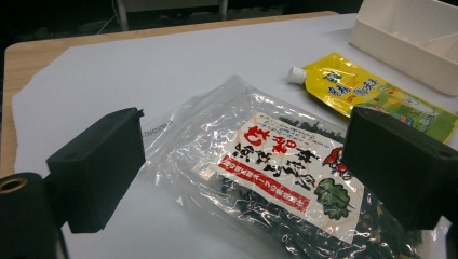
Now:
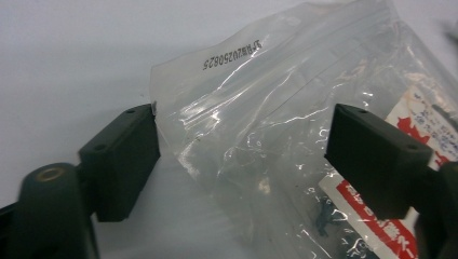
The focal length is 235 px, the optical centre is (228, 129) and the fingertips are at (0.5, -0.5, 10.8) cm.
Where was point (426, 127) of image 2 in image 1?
[267, 127]
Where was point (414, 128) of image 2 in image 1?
[259, 130]
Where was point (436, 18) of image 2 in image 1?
[280, 78]
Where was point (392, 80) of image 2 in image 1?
[245, 113]
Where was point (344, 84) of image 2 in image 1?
[217, 124]
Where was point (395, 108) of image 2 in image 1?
[246, 124]
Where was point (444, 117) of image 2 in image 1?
[281, 120]
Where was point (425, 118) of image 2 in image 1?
[266, 124]
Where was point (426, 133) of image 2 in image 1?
[267, 130]
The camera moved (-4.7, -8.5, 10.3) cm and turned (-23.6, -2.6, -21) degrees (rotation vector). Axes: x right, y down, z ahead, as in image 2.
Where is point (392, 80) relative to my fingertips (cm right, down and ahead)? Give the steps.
Match in image 1: (245, 113)
Lens distortion: small
Corrected for the turn = (245, 113) rotated by (23.6, 2.6, 21) degrees = (283, 20)
Shift in x = 283 - 392 = -109 px
Pixels from centre = 283 - 228 = 55 px
Depth = (focal length × move right - pixels from centre × move ahead) / shift = (235 × (-4.7) - 55 × 10.3) / (-109) = (-1104.5 - 566.5) / (-109) = -1671 / (-109) = 15.3 cm
Right of the camera ≈ 10.8 cm
Down from the camera ≈ -3.3 cm
From the fingertips = (right, down, depth) - fingertips = (10.8, -3.3, 15.3) - (0.5, -0.5, 10.8) = (10.3, -2.8, 4.5) cm
Would the fingertips close on that exact spot? no
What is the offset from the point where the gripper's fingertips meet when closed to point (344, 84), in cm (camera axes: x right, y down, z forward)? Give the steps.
Match in image 1: (217, 124)
Lens distortion: small
Corrected for the turn = (217, 124) rotated by (23.6, 2.6, 21) degrees = (249, 21)
Shift in x = 249 - 344 = -95 px
Pixels from centre = 249 - 228 = 21 px
Depth = (focal length × move right - pixels from centre × move ahead) / shift = (235 × (-4.7) - 21 × 10.3) / (-95) = (-1104.5 - 216.3) / (-95) = -1320.8 / (-95) = 13.9 cm
Right of the camera = (x - centre x) × depth / focal length = (344 - 228) × 13.9 / 235 = 6.9 cm
Down from the camera = (y - centre y) × depth / focal length = (84 - 129) × 13.9 / 235 = -2.7 cm
From the fingertips = (right, down, depth) - fingertips = (6.9, -2.7, 13.9) - (0.5, -0.5, 10.8) = (6.4, -2.2, 3.1) cm
Would the fingertips close on that exact spot? no
